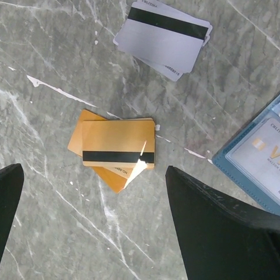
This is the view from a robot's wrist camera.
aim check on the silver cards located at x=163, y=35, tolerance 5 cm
no
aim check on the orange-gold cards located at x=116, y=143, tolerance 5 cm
no
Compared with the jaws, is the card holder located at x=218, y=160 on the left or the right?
Aligning the TCP with the card holder located at x=218, y=160 requires a shift to the right.
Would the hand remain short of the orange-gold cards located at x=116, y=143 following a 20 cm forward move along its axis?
no
